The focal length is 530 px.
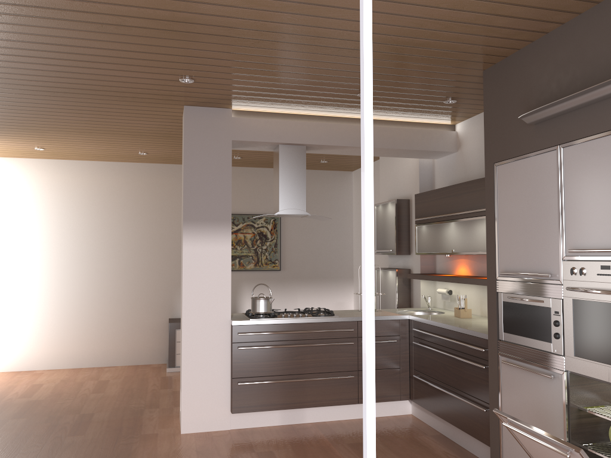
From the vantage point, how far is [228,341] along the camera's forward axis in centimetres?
443

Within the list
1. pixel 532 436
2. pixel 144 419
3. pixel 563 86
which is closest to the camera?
pixel 532 436

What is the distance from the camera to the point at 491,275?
11.5ft

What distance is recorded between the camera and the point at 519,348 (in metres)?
3.21

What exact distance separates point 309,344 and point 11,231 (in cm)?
447

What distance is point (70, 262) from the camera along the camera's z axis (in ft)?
22.5

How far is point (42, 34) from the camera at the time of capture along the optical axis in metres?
3.01

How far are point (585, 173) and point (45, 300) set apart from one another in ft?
20.9

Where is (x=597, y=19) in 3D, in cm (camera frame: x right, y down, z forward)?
(146, -105, 265)

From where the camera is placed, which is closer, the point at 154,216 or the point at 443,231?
the point at 443,231

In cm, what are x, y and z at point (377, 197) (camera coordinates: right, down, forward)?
(95, -42, 697)

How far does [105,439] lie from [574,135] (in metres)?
3.93

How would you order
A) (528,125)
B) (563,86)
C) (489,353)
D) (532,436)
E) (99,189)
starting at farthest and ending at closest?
(99,189) → (489,353) → (528,125) → (563,86) → (532,436)

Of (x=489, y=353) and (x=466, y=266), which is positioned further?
(x=466, y=266)

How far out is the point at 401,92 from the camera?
407 cm

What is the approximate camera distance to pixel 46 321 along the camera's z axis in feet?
22.2

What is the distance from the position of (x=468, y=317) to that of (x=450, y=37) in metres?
2.44

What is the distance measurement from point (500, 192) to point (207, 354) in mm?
2610

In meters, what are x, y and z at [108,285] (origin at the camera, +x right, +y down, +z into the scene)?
(-2.60, 0.75, 6.96)

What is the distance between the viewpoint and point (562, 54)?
2.88 meters

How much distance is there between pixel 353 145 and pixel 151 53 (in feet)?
6.81

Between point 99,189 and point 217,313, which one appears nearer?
point 217,313

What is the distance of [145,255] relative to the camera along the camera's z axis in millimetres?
7103
